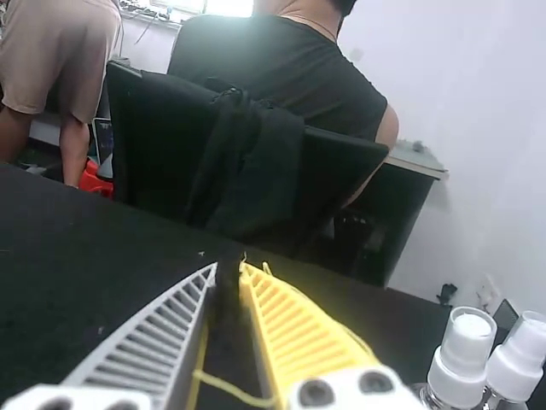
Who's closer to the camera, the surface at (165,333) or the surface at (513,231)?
the surface at (165,333)
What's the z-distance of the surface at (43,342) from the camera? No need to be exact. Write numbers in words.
two hundred eighty-eight millimetres
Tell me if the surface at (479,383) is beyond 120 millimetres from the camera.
yes
